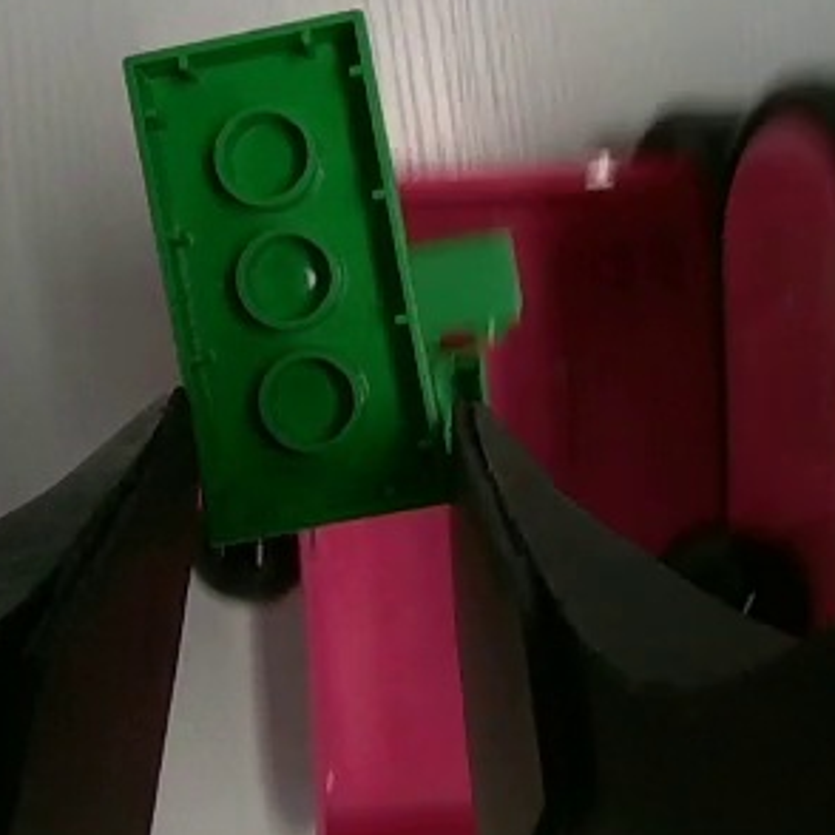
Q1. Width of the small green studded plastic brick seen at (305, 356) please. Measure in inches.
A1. About 1.2 inches.

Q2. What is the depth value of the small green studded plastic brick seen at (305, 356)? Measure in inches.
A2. Looks like 5.6 inches.

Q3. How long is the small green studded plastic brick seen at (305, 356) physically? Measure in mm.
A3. I'd guess 64 millimetres.

